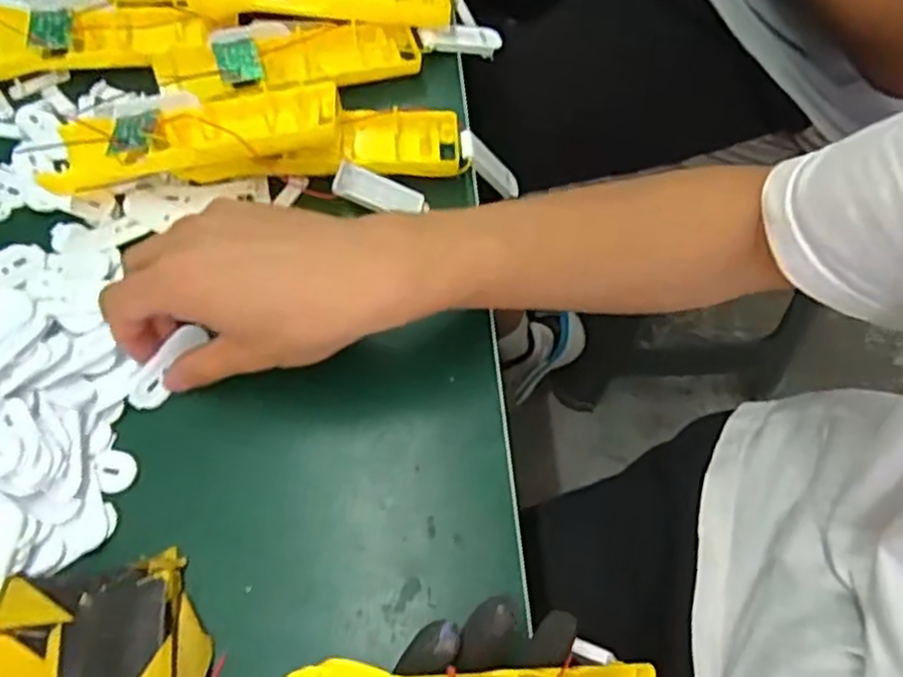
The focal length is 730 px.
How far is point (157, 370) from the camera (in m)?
0.364
